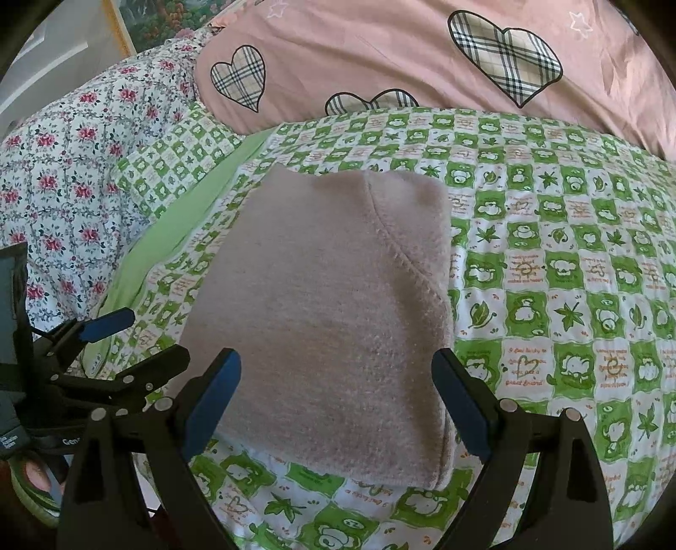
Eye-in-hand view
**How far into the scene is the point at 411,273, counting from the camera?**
Somewhere near 17.6 cm.

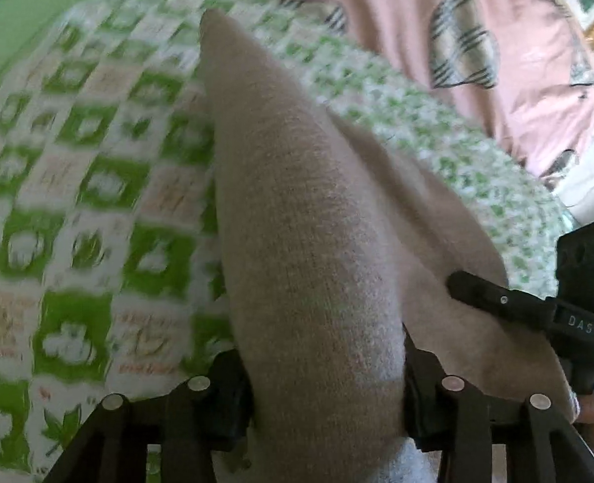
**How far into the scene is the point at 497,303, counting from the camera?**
Somewhere near 16.1 cm.

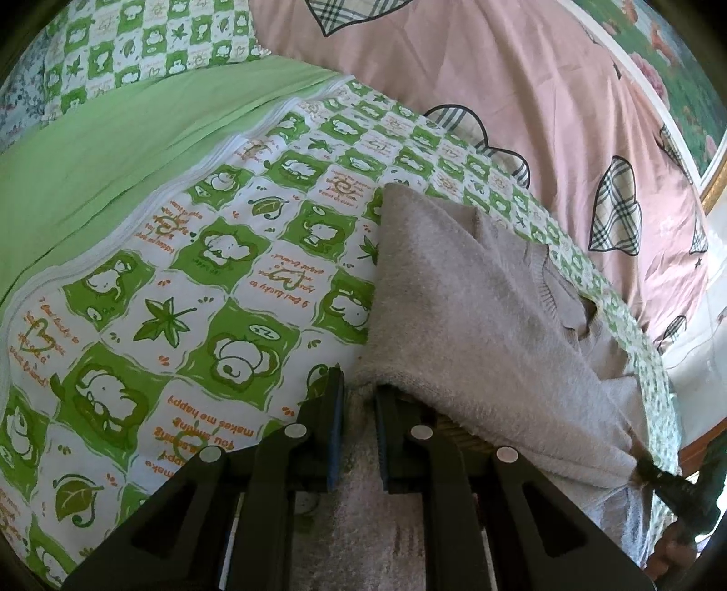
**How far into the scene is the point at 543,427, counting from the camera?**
Somewhere near 12.9 cm.

